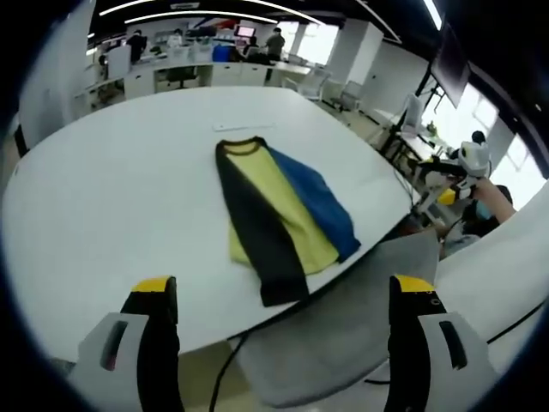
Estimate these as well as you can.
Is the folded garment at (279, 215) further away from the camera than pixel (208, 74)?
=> no
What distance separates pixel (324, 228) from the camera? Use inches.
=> 15.4in
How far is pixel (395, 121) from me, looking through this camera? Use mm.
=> 1967mm
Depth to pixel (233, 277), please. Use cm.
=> 29.1cm
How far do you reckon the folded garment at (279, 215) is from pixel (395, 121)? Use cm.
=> 250.2cm
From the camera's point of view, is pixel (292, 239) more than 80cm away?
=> no
